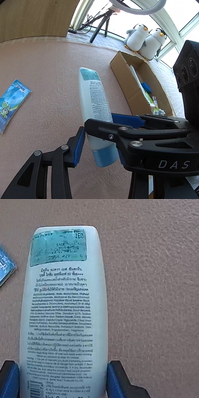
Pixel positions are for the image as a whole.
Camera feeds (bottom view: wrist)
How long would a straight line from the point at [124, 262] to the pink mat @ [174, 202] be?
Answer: about 8.0 centimeters
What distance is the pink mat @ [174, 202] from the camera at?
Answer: about 20.4 centimeters
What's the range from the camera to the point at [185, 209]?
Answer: about 19.8 centimeters
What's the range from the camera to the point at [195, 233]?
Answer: about 18.7 centimeters
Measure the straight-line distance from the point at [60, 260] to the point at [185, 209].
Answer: about 14.4 centimeters
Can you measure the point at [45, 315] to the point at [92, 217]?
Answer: about 14.8 centimeters
